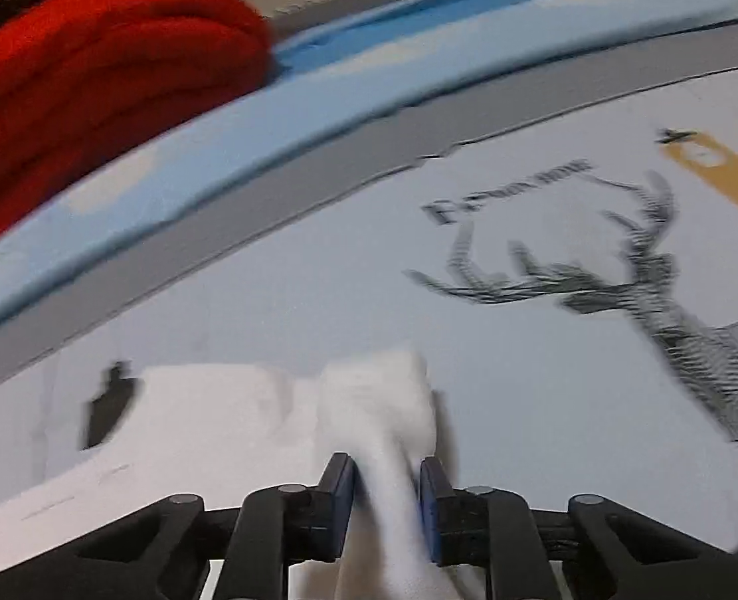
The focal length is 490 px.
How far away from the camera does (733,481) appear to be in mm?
156

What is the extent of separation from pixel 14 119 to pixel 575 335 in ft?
2.039

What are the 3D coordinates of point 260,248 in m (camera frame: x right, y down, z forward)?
(-0.078, -0.038, 0.352)

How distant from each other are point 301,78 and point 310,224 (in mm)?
268

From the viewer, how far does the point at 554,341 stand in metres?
0.231

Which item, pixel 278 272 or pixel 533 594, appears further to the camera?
pixel 278 272

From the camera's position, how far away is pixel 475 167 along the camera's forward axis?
352 mm

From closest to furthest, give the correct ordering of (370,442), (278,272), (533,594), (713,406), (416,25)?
(533,594) → (370,442) → (713,406) → (278,272) → (416,25)

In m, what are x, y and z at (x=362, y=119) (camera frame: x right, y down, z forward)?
(-0.007, -0.170, 0.448)

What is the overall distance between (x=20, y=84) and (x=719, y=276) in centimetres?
67.9

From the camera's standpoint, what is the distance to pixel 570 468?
0.605 feet

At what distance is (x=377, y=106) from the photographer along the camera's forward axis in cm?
44.6

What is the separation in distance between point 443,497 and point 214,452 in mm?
138

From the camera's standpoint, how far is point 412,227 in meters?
0.321

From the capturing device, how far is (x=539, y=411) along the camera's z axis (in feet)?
0.681

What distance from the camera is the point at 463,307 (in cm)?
26.2

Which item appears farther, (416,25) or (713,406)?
(416,25)

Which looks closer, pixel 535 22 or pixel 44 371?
pixel 44 371

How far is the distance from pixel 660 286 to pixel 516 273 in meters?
0.082

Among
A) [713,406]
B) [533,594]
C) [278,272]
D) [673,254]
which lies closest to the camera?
[533,594]

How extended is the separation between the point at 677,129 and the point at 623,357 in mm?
249

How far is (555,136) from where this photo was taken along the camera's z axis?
14.15 inches

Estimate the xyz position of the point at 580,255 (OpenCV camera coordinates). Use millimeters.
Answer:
(120, -27, 266)
